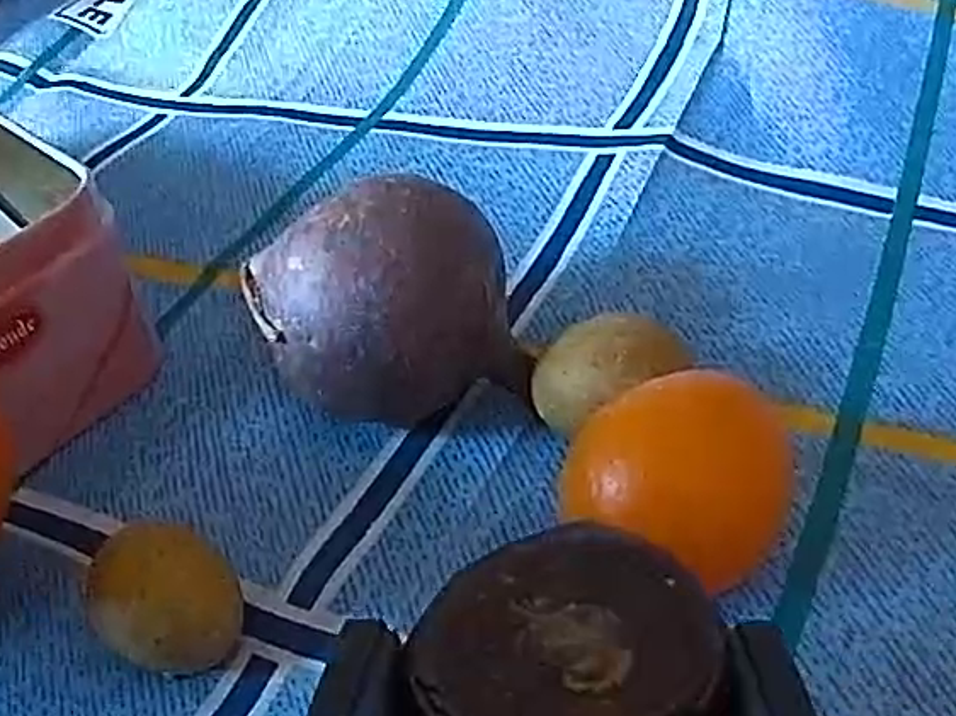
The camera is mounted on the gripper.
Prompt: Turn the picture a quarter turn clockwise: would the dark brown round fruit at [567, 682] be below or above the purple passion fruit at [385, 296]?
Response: below

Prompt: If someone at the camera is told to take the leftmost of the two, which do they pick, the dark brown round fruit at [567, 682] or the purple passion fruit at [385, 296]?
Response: the purple passion fruit

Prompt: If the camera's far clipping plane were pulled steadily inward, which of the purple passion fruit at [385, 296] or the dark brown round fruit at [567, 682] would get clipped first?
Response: the purple passion fruit

